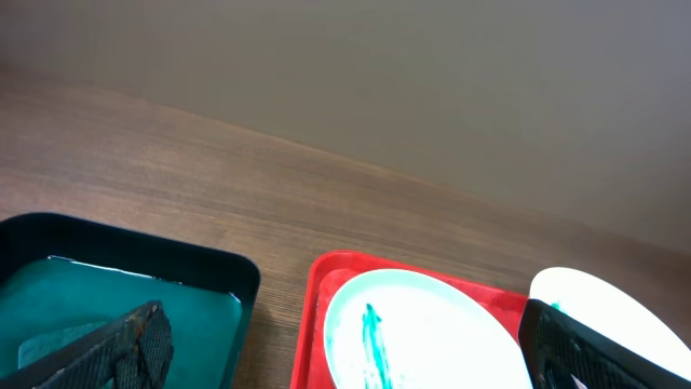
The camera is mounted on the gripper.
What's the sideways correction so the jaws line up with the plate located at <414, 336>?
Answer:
Around 6.1 cm right.
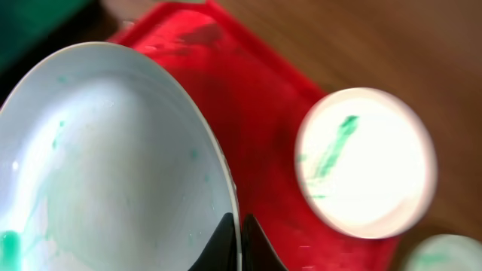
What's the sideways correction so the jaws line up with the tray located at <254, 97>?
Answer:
Around 1.9 cm right.
